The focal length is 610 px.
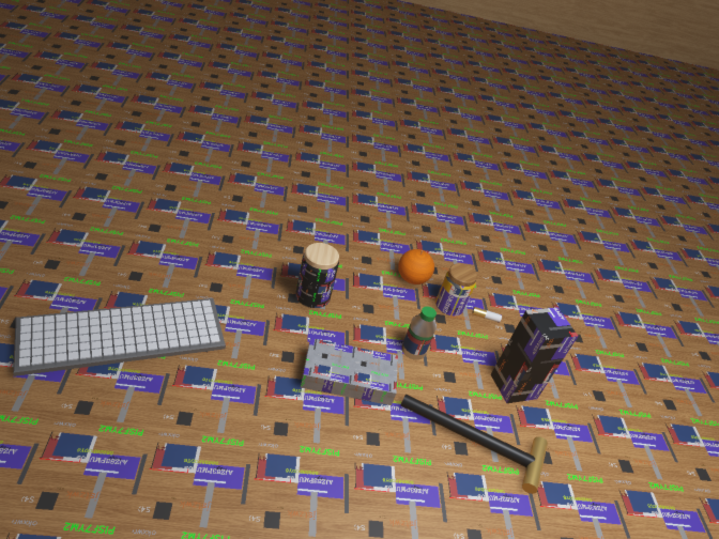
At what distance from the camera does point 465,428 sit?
1.129 m

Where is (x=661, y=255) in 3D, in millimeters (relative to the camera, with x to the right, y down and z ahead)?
(877, -42, 1772)

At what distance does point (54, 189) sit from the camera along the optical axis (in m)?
1.428

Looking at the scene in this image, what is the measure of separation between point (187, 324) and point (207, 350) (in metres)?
0.067

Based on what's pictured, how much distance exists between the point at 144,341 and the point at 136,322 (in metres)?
0.052

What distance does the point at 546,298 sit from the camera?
59.31 inches

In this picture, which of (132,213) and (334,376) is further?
(132,213)

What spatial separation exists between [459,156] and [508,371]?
0.939 meters

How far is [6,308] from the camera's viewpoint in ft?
3.762

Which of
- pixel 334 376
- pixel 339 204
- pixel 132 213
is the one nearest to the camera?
pixel 334 376

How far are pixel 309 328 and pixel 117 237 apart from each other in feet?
1.576

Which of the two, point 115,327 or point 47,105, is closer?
point 115,327

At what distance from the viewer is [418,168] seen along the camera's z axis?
6.080 feet

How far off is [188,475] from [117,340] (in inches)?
11.84

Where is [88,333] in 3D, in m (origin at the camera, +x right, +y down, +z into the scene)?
(-0.497, 0.117, 1.122)

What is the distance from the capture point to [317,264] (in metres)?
1.231

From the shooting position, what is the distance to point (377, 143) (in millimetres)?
1913

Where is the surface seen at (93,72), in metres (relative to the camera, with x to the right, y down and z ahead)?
(-0.816, -0.606, 1.879)

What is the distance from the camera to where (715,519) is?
1123mm

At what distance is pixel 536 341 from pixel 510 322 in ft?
0.949

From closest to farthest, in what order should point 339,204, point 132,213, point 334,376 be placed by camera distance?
1. point 334,376
2. point 132,213
3. point 339,204

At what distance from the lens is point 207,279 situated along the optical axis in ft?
4.307
